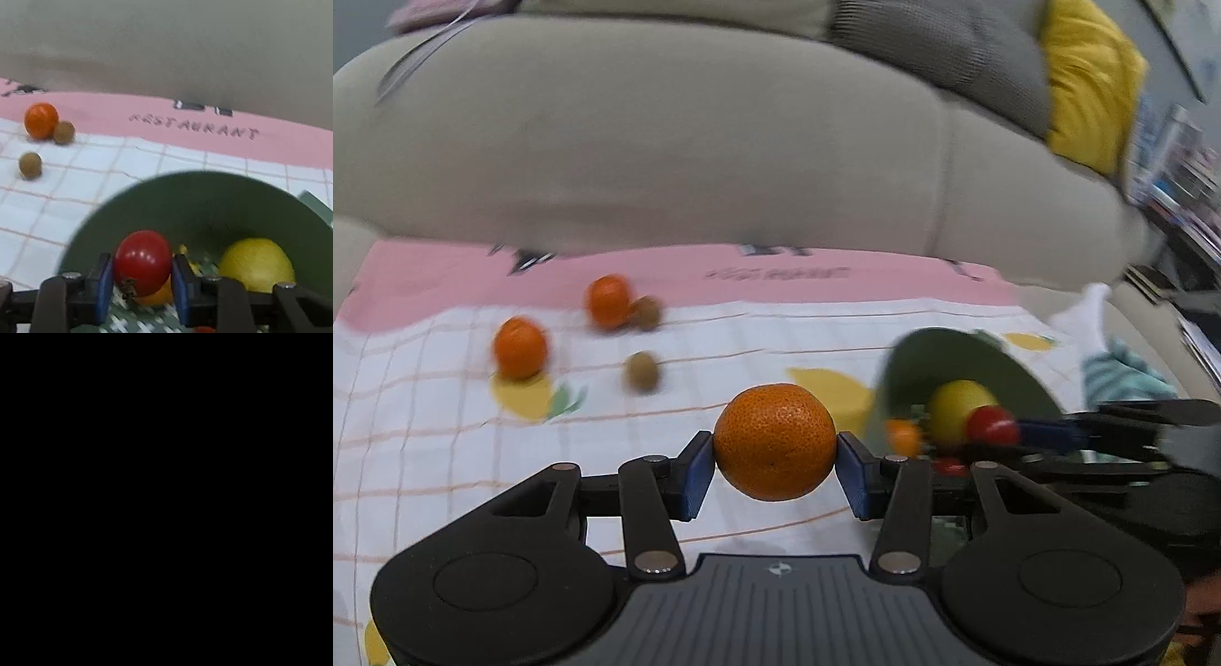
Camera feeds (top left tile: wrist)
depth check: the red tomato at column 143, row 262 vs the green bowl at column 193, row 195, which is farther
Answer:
the green bowl
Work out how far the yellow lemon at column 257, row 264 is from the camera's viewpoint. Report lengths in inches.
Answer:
8.3 in
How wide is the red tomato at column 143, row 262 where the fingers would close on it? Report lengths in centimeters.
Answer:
2.6 cm
